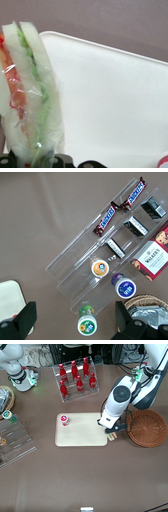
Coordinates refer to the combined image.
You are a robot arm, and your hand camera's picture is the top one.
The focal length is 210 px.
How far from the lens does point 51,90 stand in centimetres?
15.5

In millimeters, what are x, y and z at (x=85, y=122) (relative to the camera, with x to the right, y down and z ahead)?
(1, 66, 377)

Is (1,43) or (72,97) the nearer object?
(1,43)

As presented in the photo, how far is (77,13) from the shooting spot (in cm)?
32.8

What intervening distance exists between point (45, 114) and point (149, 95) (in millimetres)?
278

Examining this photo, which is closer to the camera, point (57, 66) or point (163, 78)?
point (57, 66)

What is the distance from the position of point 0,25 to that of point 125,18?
7.66 inches

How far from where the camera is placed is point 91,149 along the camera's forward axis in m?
0.394

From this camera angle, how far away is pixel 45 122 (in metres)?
0.140

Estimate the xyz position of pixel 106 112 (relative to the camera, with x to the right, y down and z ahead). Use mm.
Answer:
(37, 49, 379)

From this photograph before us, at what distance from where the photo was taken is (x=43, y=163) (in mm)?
117

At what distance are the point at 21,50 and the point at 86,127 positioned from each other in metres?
0.240

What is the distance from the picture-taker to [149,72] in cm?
37.4

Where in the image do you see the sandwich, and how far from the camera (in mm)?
(22, 98), 146 mm

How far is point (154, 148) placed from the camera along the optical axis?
0.417m

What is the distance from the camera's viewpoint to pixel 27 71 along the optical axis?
0.159 m

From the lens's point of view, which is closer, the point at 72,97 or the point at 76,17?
the point at 76,17
